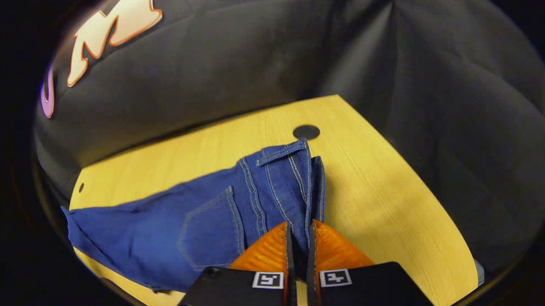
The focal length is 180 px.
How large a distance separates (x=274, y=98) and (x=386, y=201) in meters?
0.359

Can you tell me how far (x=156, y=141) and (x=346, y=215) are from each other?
0.510 meters

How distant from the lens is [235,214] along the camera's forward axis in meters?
0.202

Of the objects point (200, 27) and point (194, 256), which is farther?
point (200, 27)

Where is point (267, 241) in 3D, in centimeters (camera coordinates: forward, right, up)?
(10.3, -0.6, -6.6)

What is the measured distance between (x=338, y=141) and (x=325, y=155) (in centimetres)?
4.8

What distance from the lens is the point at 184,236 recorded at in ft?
0.609

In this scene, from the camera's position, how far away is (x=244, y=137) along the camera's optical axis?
1.227ft

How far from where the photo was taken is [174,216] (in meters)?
0.214

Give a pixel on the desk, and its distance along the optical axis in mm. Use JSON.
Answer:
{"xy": [388, 188], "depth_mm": 215}

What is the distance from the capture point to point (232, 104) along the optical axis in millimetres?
407

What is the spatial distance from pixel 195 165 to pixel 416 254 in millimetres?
402

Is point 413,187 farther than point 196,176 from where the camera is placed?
No

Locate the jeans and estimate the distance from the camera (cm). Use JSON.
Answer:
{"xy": [194, 220], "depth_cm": 20.5}

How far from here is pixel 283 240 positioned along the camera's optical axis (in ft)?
0.342

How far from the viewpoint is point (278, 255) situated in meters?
0.087

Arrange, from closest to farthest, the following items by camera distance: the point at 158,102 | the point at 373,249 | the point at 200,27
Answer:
the point at 373,249 → the point at 200,27 → the point at 158,102

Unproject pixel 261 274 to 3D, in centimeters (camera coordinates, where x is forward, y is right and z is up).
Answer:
(6.5, -0.8, -6.4)

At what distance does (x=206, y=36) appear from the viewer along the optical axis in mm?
258
